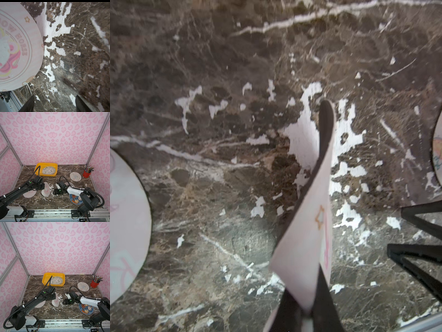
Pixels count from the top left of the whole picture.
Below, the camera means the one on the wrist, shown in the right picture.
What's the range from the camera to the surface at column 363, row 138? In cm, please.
21.6 centimeters
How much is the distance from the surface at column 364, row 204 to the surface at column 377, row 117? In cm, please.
10.6 centimeters
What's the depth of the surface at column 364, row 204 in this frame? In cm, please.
22.4 centimeters
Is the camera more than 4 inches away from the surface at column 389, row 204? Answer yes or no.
Yes
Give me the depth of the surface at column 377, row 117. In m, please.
0.215 meters
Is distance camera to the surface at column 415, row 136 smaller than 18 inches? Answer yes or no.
Yes
